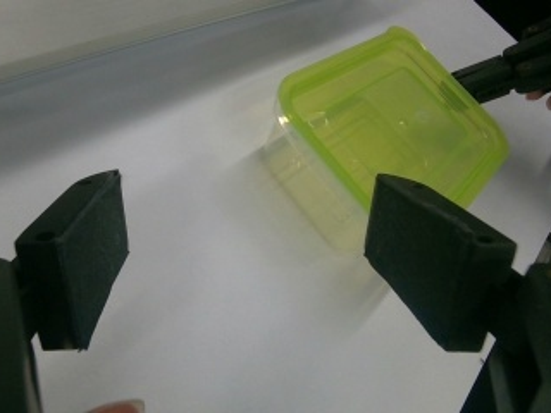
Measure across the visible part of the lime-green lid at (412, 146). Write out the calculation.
Real span ≈ 11.3 cm
Endpoints: (329, 59), (467, 203)
Span in the image = √((467 - 329)² + (203 - 59)²) = 199 px
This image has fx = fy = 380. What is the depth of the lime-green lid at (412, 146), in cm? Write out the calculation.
Distance from the camera = focal length · real span / span in the image = 380 · 11.3 / 199 = 21.6 cm
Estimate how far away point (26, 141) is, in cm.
17.9
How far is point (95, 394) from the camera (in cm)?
14.4
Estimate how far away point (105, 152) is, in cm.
19.2
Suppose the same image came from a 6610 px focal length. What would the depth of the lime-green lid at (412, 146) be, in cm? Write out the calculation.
Distance from the camera = focal length · real span / span in the image = 6610 · 11.3 / 199 = 375.3 cm
